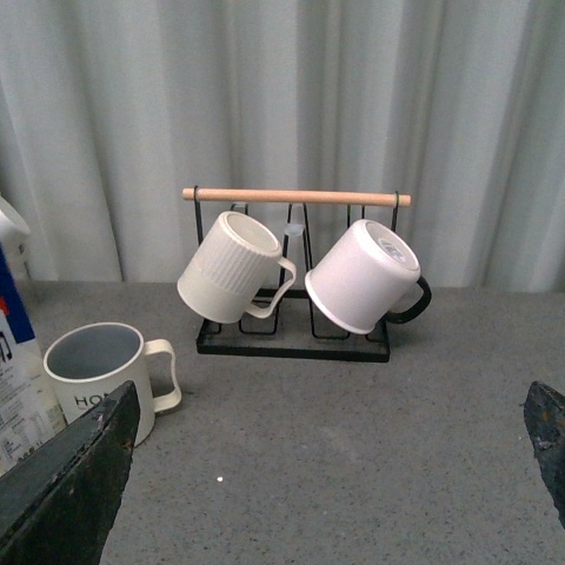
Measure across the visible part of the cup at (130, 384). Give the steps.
Physical size ≈ 13.3 cm
Opposite edges: (45, 356), (179, 400)
Apparent size = √((179 − 45)² + (400 − 356)²) = 141 px
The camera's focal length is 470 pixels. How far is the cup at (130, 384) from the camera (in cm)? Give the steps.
Distance = focal length × physical size ÷ apparent size = 470 × 13.3 ÷ 141 = 44.3 cm
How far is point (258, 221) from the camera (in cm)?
51.4
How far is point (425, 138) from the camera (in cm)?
63.0
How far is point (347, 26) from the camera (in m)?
0.556
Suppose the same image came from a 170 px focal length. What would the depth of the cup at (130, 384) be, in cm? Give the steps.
Distance = focal length × physical size ÷ apparent size = 170 × 13.3 ÷ 141 = 16.0 cm
